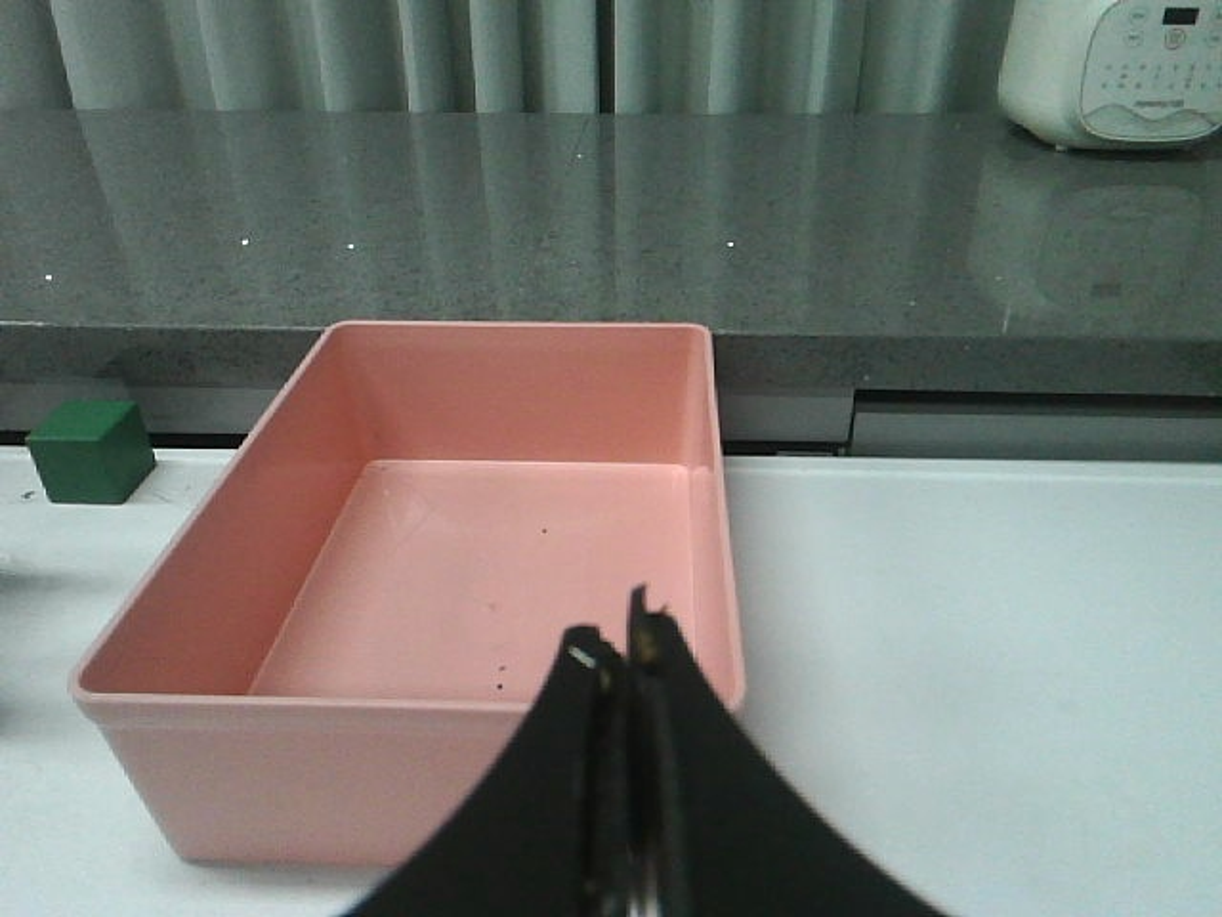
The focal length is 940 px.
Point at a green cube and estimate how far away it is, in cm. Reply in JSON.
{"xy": [90, 449], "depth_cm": 58.4}
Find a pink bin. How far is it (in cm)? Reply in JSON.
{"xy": [451, 495], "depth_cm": 60.1}
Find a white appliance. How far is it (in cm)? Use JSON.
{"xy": [1100, 75], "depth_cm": 88.5}
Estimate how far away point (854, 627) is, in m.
0.498
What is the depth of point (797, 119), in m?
1.069
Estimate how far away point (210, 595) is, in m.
0.429
